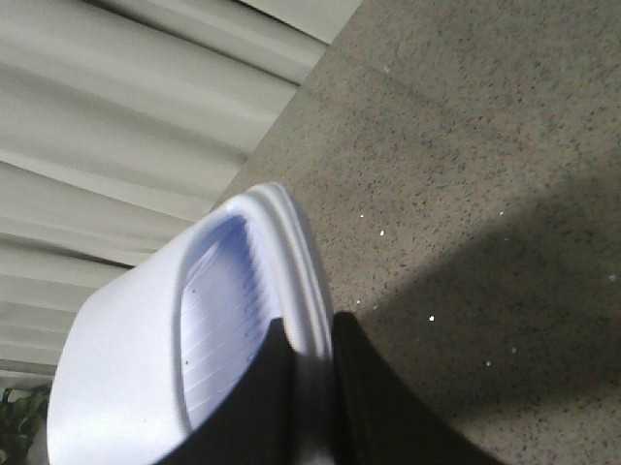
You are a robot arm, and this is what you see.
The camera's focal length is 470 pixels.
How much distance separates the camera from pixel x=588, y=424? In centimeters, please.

22.2 centimeters.

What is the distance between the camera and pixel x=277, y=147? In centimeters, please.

Roughly 65.1 centimeters from the viewpoint.

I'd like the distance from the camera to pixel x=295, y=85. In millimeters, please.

Roughly 650 millimeters.

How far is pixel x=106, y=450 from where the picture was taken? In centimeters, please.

Looks like 12.1 centimeters.

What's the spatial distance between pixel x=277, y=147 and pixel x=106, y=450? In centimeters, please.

Straight line: 55.4 centimeters.

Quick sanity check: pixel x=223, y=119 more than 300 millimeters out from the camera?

Yes.

